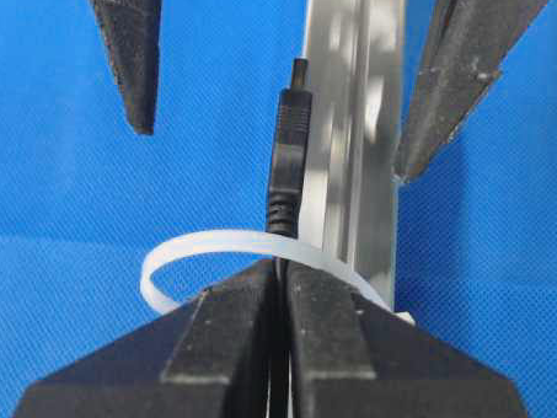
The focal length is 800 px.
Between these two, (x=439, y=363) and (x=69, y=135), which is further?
(x=69, y=135)

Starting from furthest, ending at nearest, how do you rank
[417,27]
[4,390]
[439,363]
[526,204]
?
[417,27] > [526,204] > [4,390] > [439,363]

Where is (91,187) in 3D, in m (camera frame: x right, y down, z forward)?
(-0.059, -0.007, 0.255)

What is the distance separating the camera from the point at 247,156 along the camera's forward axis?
260 millimetres

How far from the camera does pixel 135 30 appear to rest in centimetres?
12.7

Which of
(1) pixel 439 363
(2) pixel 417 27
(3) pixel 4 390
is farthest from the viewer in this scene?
(2) pixel 417 27

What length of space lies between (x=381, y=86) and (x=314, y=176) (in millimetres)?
37

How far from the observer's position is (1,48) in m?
0.281

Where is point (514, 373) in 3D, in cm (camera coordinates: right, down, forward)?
(6.7, 4.7, 22.4)

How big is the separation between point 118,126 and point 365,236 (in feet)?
0.320

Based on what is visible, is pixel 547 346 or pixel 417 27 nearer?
pixel 547 346

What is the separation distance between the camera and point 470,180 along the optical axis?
0.255 meters

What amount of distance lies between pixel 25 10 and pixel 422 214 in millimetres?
158

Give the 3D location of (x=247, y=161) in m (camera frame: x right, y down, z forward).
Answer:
(-0.010, -0.015, 0.259)

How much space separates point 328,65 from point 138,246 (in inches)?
3.15

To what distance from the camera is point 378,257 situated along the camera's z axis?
0.696 feet

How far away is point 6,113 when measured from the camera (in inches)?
10.58

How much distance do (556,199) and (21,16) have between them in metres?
0.193

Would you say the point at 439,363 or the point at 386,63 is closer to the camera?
the point at 439,363

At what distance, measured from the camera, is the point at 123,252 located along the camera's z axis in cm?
24.4

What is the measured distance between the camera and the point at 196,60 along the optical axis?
27.8cm

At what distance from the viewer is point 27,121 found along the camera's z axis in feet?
0.877

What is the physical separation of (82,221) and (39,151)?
0.031 metres
